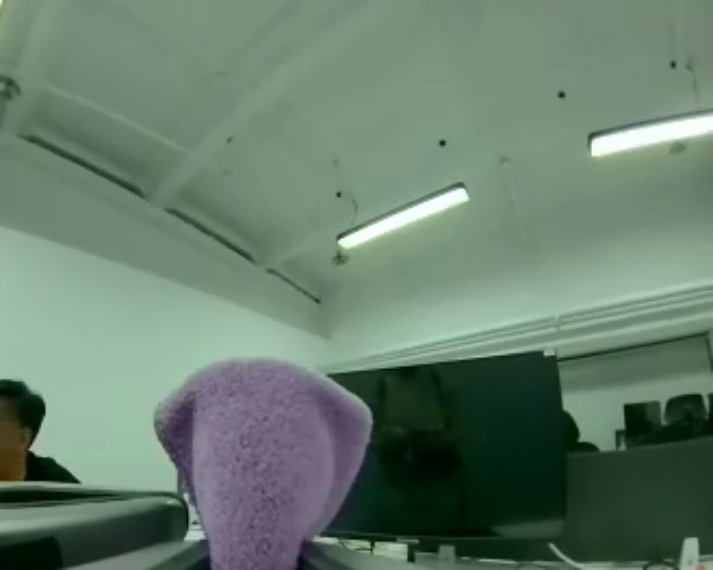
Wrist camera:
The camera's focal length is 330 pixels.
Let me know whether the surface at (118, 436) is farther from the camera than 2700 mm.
no
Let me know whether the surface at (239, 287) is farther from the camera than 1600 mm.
yes
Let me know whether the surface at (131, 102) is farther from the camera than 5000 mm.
no
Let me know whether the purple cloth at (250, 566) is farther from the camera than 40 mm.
yes
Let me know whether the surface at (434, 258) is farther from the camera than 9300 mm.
no
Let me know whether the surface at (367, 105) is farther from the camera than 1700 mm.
yes
